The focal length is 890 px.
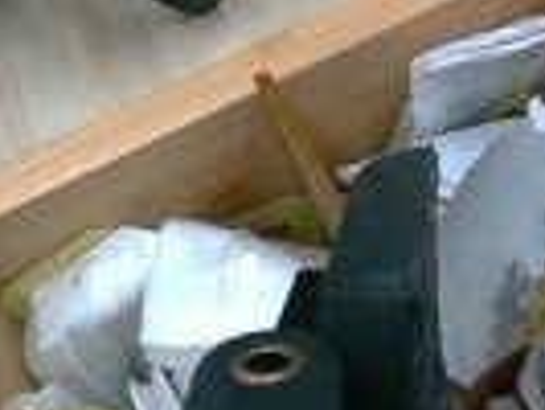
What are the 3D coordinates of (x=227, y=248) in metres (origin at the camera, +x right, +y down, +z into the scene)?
(-0.008, 0.008, 0.179)

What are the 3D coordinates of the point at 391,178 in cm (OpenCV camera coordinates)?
(1.3, -0.3, 9.5)

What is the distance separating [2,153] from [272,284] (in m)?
0.145

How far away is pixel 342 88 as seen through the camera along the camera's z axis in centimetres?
18.6

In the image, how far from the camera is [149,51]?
0.298 meters

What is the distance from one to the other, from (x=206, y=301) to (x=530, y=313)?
0.208ft

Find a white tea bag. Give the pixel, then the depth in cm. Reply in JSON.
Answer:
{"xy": [506, 219], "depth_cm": 13.7}

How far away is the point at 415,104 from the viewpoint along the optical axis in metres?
0.185

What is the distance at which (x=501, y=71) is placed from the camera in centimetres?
18.1

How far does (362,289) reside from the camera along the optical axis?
7.4 centimetres

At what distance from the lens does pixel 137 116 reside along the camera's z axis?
0.602 feet

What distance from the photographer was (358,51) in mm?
181

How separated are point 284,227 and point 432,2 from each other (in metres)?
0.061

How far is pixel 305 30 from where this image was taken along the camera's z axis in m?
0.184

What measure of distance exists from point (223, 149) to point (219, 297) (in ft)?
0.105
